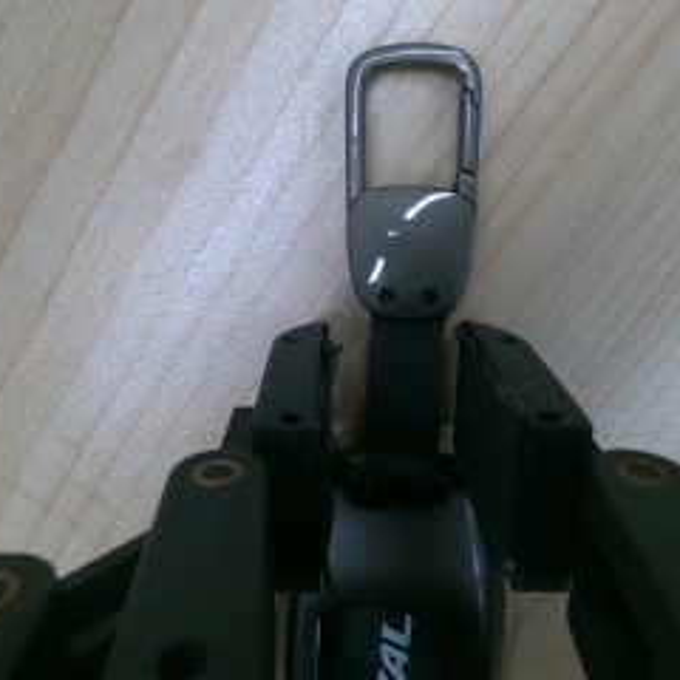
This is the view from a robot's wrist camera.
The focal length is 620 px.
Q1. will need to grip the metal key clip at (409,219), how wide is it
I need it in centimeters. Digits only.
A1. 2.1

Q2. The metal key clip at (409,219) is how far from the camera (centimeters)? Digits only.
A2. 8.5

